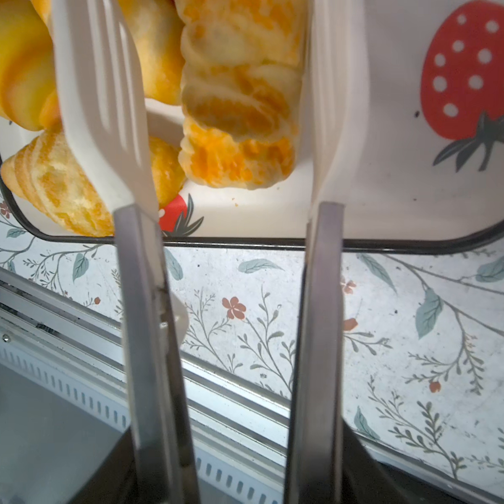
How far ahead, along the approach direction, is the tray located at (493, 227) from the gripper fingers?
2.1 inches
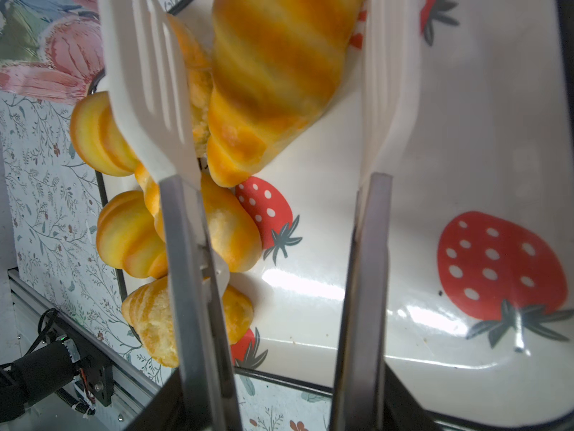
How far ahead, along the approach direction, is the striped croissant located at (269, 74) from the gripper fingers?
2.7 inches
